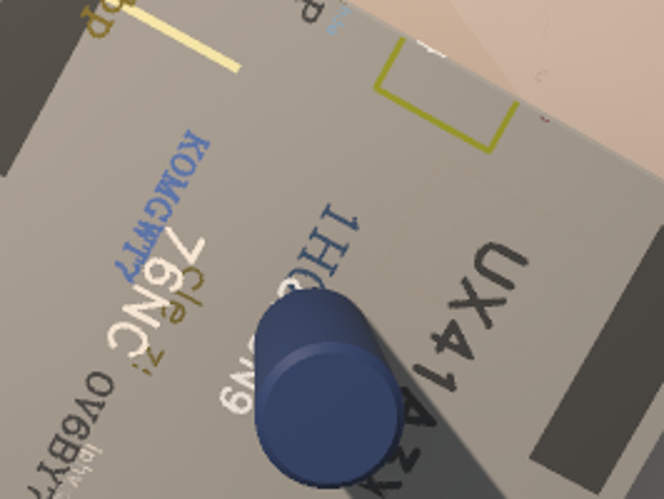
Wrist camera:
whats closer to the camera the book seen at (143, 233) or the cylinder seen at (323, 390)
cylinder

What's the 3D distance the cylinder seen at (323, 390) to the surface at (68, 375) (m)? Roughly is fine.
0.08

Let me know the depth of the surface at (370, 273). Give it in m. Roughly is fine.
0.28

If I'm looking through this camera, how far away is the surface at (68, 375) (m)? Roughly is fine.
0.28

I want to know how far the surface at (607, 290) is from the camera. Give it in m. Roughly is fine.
0.28

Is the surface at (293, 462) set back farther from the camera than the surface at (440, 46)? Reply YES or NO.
NO

